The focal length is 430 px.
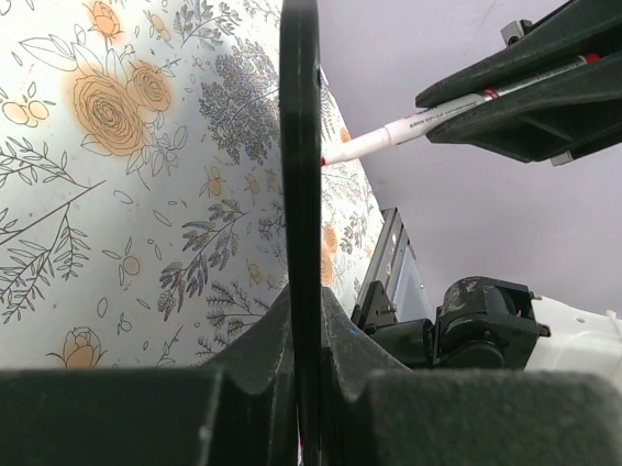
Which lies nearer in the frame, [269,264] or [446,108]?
[446,108]

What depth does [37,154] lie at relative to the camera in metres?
0.174

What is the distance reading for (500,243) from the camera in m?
0.647

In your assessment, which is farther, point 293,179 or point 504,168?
point 504,168

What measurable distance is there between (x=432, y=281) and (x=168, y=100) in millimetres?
561

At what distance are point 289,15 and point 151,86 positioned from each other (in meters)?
0.208

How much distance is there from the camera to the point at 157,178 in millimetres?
231

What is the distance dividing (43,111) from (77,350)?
10.0 centimetres

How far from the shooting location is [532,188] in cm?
59.2

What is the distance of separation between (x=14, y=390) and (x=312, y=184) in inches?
1.68

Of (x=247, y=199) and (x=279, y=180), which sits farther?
(x=279, y=180)

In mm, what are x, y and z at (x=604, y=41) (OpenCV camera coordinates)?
(120, -78, 175)

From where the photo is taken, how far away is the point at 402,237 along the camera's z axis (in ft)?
2.145

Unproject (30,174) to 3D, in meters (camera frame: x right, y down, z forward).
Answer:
(-0.110, -0.023, 0.169)

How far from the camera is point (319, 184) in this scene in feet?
0.209

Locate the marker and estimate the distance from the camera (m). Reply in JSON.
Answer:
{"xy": [410, 126], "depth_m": 0.180}

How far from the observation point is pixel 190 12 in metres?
0.303

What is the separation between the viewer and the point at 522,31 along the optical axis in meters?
0.223
